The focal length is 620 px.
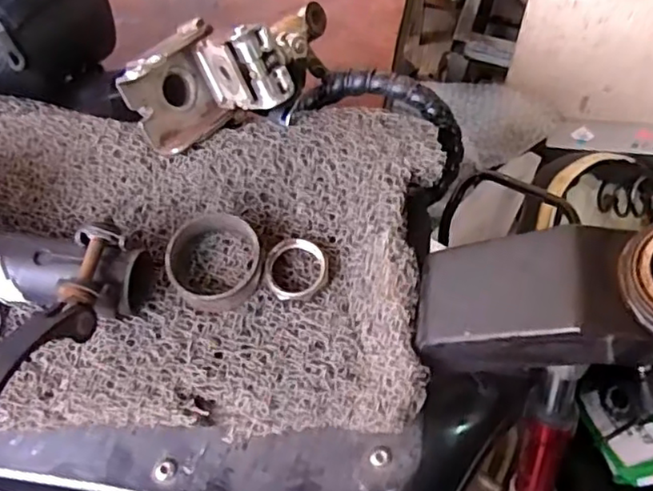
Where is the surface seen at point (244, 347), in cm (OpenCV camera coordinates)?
(-4.3, 5.2, 33.5)

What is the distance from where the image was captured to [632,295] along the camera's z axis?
251mm

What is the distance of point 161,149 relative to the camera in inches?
15.39

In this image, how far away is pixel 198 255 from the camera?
35.4 cm

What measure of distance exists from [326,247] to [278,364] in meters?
0.07

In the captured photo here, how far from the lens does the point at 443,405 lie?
0.56m

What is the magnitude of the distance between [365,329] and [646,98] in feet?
2.02

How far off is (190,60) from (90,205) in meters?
0.12

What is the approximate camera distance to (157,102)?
0.39 m

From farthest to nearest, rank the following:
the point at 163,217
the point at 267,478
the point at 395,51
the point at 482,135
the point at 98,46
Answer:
the point at 482,135 → the point at 395,51 → the point at 98,46 → the point at 163,217 → the point at 267,478

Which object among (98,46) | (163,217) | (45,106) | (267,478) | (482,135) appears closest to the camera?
(267,478)

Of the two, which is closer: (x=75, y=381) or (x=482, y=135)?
(x=75, y=381)

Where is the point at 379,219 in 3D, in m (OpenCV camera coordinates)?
(0.029, -0.015, 0.351)

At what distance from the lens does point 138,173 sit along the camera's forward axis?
1.244ft

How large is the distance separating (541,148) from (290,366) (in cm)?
62.5

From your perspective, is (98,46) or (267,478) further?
(98,46)

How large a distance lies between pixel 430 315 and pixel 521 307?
0.144 ft

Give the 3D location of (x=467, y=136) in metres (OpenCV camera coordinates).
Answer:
(0.174, -0.136, 0.768)

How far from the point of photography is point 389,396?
0.31 m

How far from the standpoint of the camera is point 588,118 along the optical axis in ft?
2.76

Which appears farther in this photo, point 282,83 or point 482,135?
point 482,135

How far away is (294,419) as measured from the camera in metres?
0.32

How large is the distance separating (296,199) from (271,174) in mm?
23
